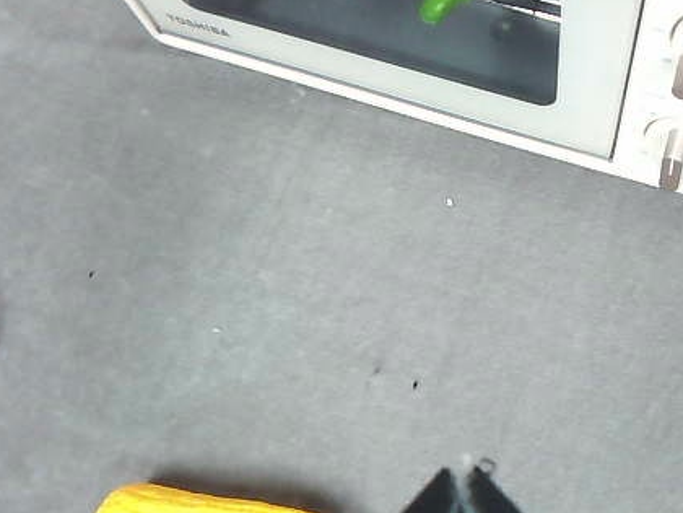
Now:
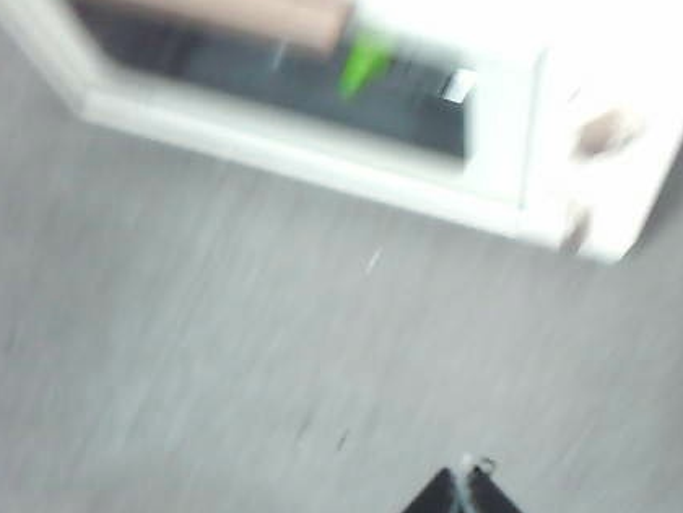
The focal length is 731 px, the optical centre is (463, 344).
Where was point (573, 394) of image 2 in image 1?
[658, 346]
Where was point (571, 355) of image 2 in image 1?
[658, 305]
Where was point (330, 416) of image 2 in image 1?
[404, 358]
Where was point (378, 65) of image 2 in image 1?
out of view
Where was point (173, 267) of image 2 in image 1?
[249, 202]
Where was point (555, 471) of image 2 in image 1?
[636, 425]
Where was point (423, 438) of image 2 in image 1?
[498, 386]
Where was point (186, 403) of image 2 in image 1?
[261, 340]
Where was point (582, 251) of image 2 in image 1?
[675, 193]
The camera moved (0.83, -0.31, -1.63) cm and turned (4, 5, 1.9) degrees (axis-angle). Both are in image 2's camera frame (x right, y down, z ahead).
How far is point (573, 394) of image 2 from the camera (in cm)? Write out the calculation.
Match in image 1: (658, 346)
Lens distortion: small
With the camera's turn undone = (658, 346) rotated by (-4, -5, -1.9) degrees = (592, 391)
Shift in x = 592 - 573 = 19 px
Pixels from centre = 592 - 463 = 129 px
Depth = (focal length * move right - pixels from centre * move ahead) / shift = (731 * 0.83 - 129 * (-1.63)) / 19 = (606.73 - (-210.27)) / 19 = 817 / 19 = 43.0 cm
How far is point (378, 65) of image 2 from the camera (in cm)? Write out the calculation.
Match in image 1: out of view, so can't triangulate
Depth ~ 36.3 cm
